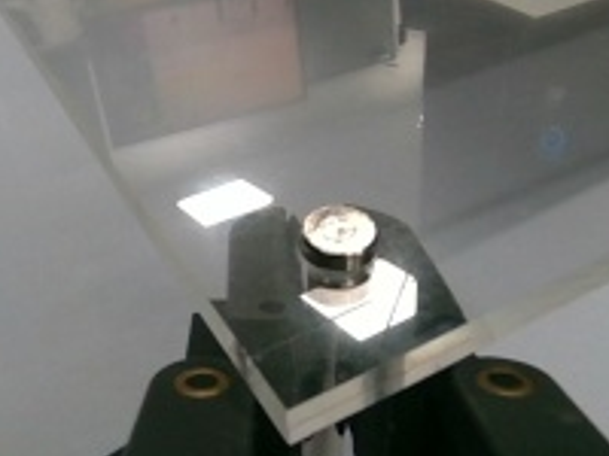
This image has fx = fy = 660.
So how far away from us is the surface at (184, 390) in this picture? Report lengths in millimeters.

About 71 mm.

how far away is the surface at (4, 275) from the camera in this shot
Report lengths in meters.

0.133 m from the camera.

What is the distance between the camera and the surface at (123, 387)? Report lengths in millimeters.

Close to 122 mm.

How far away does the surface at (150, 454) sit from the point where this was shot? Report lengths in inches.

About 2.4 in from the camera.

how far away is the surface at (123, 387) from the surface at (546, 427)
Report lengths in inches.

Around 3.2 in.

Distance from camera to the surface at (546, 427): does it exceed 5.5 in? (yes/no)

No

